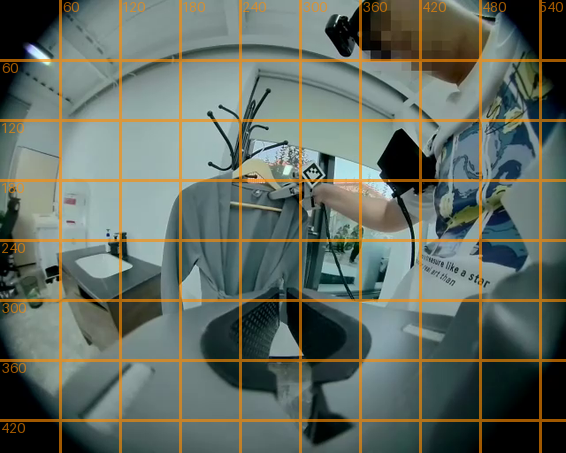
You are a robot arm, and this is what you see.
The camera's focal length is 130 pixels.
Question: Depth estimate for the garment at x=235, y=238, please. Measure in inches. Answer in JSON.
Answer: {"result_in": 16.7}

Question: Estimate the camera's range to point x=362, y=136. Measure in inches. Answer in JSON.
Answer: {"result_in": 39.4}

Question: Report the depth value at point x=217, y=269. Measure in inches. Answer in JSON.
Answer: {"result_in": 14.8}

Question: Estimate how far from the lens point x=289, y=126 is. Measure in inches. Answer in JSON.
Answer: {"result_in": 36.0}

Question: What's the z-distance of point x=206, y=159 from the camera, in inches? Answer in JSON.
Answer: {"result_in": 28.7}

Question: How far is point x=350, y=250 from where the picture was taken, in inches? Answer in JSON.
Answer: {"result_in": 51.7}

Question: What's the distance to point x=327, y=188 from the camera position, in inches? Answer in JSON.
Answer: {"result_in": 17.3}

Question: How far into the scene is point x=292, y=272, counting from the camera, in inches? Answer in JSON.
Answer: {"result_in": 19.3}

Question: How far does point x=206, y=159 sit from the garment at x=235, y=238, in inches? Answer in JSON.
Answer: {"result_in": 25.3}

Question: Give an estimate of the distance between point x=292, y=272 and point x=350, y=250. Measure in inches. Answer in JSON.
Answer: {"result_in": 42.1}

